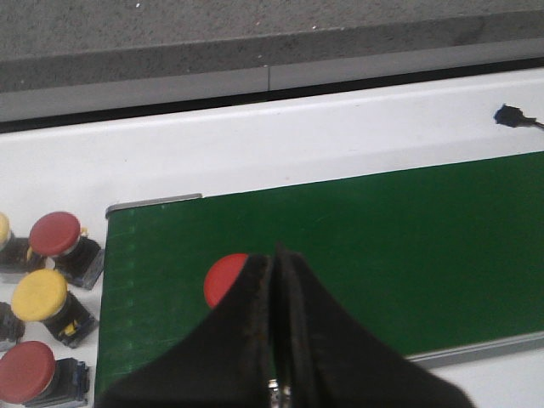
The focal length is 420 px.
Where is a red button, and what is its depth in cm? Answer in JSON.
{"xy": [223, 272], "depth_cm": 28.5}
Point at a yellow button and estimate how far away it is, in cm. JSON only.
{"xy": [40, 293], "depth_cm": 29.8}
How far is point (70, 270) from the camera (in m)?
0.351
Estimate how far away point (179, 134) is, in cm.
47.8
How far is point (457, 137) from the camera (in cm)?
47.3
